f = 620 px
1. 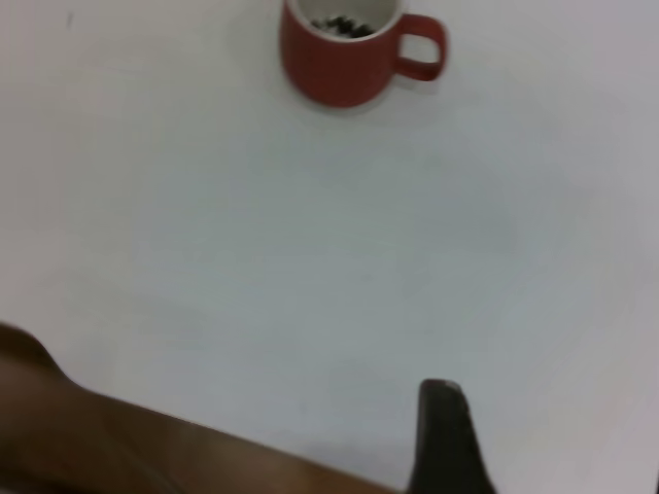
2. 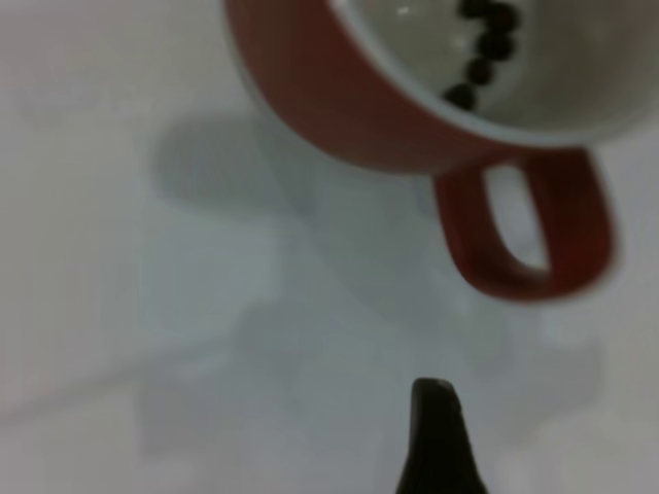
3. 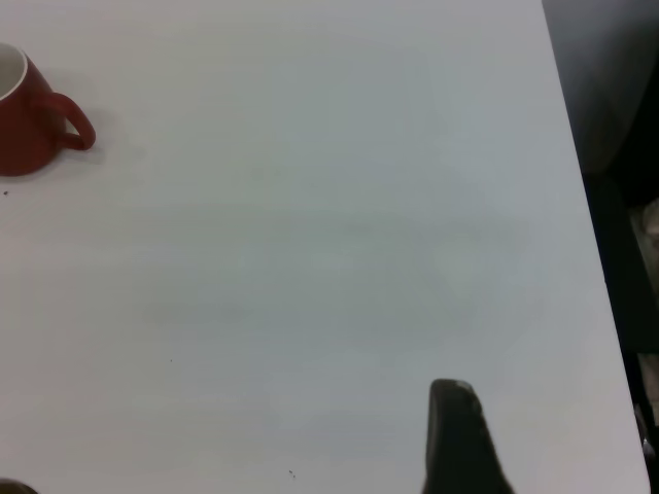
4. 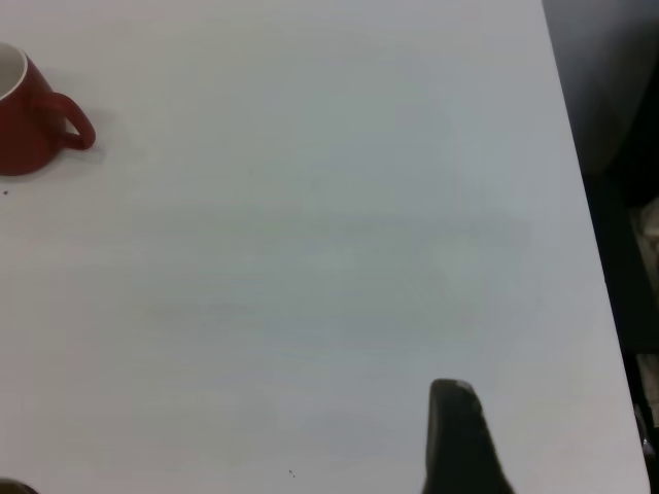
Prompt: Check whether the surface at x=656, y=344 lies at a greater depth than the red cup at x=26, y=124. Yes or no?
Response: Yes

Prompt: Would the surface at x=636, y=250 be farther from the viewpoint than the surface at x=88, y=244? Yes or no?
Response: Yes

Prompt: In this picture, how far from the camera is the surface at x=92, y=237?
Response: About 21.3 in

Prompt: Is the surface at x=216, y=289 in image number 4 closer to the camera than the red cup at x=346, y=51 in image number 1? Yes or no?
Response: No

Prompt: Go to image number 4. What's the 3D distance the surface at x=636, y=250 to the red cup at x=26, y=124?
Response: About 30.7 in

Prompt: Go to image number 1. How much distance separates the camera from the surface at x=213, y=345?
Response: About 17.4 in

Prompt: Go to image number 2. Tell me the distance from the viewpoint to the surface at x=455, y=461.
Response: About 3.6 in

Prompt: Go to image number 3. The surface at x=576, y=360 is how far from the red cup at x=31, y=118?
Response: About 18.8 in

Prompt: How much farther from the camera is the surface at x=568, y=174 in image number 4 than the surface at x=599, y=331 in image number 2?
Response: 13.4 in

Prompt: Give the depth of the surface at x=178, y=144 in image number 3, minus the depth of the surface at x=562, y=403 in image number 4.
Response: 4.6 in

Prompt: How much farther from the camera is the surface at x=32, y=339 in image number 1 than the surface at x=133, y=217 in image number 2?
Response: 9.7 in

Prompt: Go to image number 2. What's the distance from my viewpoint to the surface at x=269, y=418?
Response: About 8.2 in

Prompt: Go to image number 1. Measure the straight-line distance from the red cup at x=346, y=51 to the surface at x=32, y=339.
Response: About 11.5 in

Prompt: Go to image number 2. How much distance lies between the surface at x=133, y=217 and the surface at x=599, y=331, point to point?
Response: About 6.6 in

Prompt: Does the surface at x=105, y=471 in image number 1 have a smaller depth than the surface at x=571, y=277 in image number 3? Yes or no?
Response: Yes

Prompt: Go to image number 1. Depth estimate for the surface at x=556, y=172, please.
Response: About 19.5 in

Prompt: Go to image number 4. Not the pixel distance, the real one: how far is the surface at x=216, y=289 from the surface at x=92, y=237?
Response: About 4.8 in

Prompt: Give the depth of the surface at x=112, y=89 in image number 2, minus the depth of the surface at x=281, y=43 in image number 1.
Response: -11.5 in

